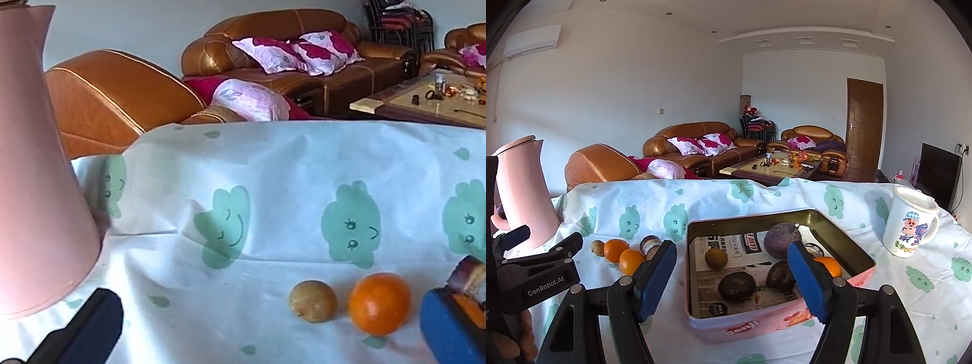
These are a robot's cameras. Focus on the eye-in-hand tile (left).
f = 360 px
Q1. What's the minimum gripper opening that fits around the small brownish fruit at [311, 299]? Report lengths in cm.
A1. Approx. 2.8 centimetres

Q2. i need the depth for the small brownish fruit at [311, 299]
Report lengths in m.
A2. Approx. 0.192 metres

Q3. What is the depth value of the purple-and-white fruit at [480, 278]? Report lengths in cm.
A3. Approx. 17.5 centimetres

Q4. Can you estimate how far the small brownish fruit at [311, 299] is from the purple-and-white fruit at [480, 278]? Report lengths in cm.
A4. Approx. 9.9 centimetres

